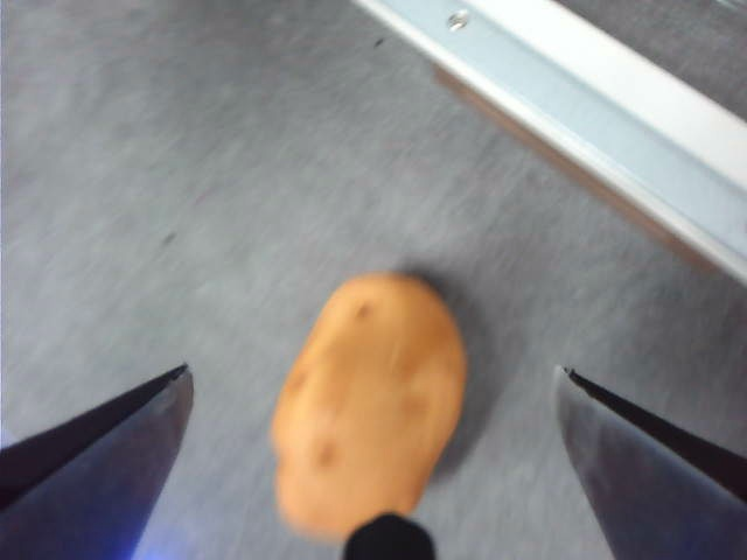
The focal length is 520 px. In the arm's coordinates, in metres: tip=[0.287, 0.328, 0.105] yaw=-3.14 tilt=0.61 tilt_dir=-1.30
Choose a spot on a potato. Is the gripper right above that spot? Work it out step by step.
Potato: at (370, 398)
Spot straight below the gripper: (401, 382)
Offset right in the image ≈ -0.010 m
Offset up in the image ≈ -0.005 m
Image right, in the arm's axes = (cos(yaw), sin(yaw)) = (cos(-3.14), sin(-3.14)) = (-1.000, -0.002)
Image up, in the arm's axes = (-sin(yaw), cos(yaw)) = (0.002, -1.000)
Move = offset right * image right + offset up * image up = -0.010 * (-1.000, -0.002) + (-0.005) * (0.002, -1.000) = (0.010, 0.005) m
Target = tip + move = (0.287, 0.328) + (0.010, 0.005) = (0.297, 0.333) m
Distance to move = sqrt(0.010^2 + 0.005^2) = 0.011 m
Lined up (within 0.02 m)? 0.011 < 0.02, so yes
